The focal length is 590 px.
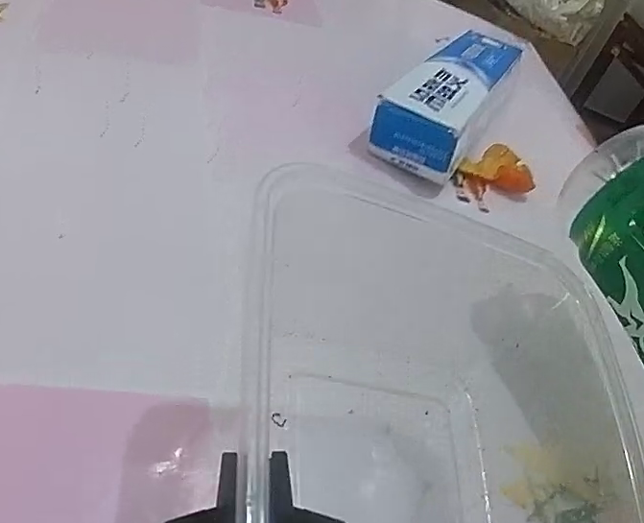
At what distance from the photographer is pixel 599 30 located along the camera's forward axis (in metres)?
1.591

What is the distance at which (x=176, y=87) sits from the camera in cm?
30.0

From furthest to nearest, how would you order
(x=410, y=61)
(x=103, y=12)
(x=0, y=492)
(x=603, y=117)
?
(x=603, y=117), (x=410, y=61), (x=103, y=12), (x=0, y=492)

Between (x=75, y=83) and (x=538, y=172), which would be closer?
(x=75, y=83)

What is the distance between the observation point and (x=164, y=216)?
23.4 centimetres

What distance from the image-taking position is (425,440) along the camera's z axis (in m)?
0.201

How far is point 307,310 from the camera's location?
196 millimetres

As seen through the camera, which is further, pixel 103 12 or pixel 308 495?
pixel 103 12

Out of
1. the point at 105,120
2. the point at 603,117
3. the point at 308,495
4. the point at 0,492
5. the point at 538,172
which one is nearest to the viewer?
the point at 0,492

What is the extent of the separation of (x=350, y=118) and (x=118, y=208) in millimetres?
158

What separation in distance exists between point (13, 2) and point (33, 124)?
14.2cm

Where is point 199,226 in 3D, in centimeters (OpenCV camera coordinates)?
(-4.9, -1.4, 23.6)

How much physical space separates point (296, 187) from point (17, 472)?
0.377 feet

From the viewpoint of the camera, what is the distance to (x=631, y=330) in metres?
0.201

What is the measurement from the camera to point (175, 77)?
30.7 cm

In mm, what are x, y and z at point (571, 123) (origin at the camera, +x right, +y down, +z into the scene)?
(219, -124, 476)

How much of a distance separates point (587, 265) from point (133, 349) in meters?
0.172

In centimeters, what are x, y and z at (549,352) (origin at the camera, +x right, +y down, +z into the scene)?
(8.4, 3.1, 20.3)

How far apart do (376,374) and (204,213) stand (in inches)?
3.85

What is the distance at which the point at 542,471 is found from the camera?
204mm

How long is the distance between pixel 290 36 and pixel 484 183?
6.47 inches

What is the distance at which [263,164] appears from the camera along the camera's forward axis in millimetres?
278
